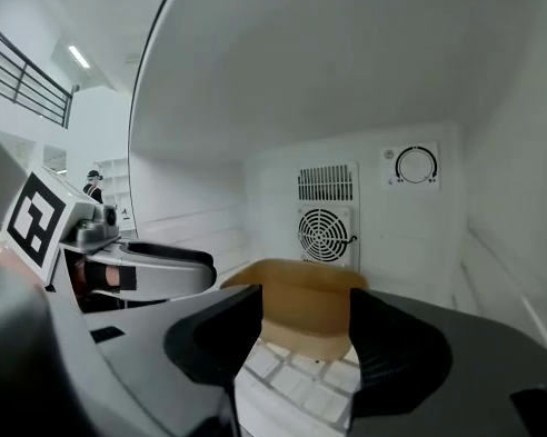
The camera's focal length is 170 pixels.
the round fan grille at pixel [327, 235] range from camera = 0.220 m
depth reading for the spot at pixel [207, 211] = 0.291 m
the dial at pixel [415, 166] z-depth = 0.136 m
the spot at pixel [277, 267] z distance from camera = 0.191 m
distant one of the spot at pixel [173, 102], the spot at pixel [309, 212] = The spot at pixel [309, 212]
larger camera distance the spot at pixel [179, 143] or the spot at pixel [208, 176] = The spot at pixel [208, 176]
